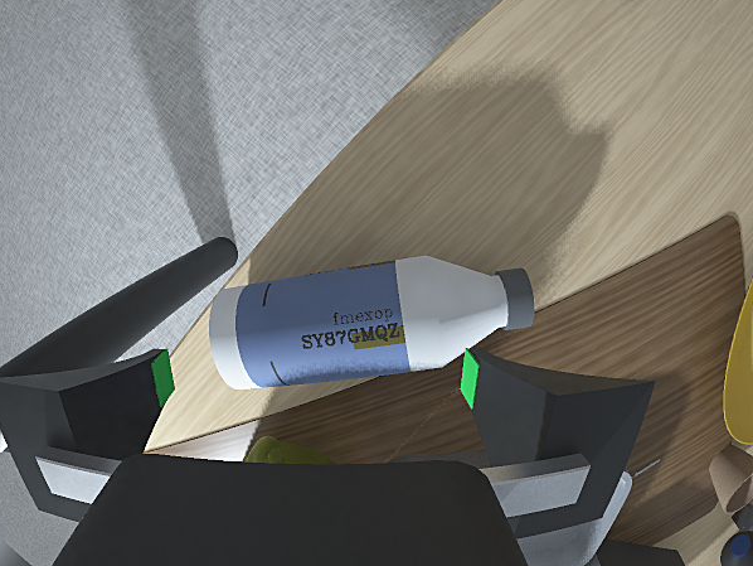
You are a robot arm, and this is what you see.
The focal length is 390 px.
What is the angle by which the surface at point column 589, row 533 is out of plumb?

0°

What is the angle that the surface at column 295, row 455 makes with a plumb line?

0°

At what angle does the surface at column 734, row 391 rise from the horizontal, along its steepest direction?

26°

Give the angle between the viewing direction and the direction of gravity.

18°

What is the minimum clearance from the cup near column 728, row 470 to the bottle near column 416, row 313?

293 mm

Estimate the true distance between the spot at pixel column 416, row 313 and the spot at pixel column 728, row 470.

357 mm

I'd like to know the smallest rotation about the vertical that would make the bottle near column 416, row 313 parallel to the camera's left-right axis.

10°

